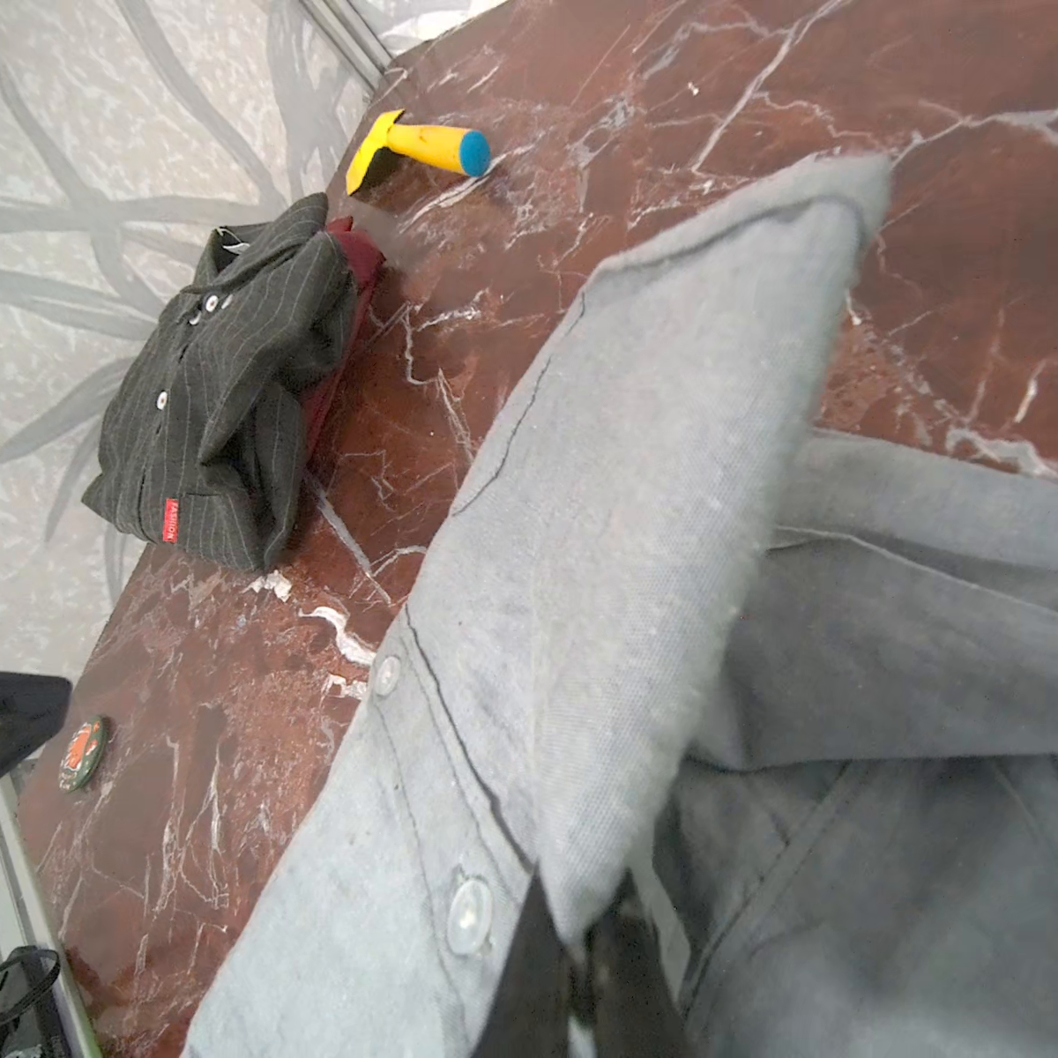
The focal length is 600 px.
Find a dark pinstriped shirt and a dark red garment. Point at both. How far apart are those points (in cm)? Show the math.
Dark pinstriped shirt: pixel (227, 372), depth ≈ 34.5 cm
Dark red garment: pixel (322, 394), depth ≈ 40.3 cm
Gap across the image ≈ 3.0 cm
Depth gap = 40.3 − 34.5 = 5.8 cm
Total distance = √(gap across the image² + depth gap²) = √(3.0² + 5.8²) = 6.5 cm
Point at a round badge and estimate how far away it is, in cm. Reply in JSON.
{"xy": [86, 743], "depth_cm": 42.1}
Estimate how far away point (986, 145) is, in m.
0.214
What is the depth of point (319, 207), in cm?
39.5
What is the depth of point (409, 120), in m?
0.511
